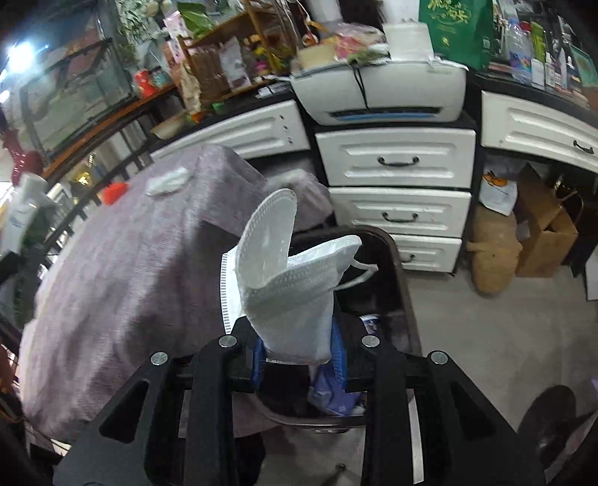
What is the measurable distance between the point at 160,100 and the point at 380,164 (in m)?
1.21

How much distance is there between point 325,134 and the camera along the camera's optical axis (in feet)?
1.84

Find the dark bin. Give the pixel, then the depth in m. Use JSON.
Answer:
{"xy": [392, 269], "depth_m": 0.307}

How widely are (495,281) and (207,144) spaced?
97.2cm

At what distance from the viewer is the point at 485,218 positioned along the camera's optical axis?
61.9 centimetres

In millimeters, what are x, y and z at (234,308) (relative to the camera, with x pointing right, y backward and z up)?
(-36, -120, -37)

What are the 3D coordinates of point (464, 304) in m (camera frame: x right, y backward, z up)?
(0.613, -0.678, -0.231)

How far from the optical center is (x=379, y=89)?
15.26 inches

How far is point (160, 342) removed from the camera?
15.7cm

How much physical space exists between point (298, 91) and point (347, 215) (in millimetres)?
415

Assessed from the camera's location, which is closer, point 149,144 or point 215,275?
point 215,275

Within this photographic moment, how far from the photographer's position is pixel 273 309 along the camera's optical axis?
88 millimetres

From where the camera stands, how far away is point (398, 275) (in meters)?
0.28

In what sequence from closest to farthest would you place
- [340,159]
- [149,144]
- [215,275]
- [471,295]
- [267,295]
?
[267,295] → [215,275] → [340,159] → [471,295] → [149,144]

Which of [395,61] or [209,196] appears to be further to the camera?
[395,61]

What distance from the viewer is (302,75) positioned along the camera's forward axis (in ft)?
1.46

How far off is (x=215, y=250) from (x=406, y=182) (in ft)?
1.78

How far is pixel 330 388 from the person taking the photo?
38.6cm

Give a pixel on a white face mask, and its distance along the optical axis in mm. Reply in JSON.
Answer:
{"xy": [288, 284], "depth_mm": 90}
